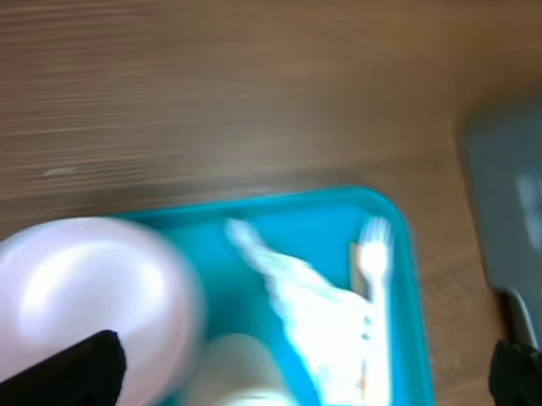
The fork seen at <374, 248> on the left side of the tool?
A) Yes
B) No
Answer: B) No
Say whether the teal tray seen at <309, 222> is less than 10 cm from the pincer tips.
A) No
B) Yes
Answer: A) No
how far forward along the approach axis is the fork seen at <374, 248> relative to the finger tips
A) 12.1 cm
B) 20.9 cm
Answer: B) 20.9 cm
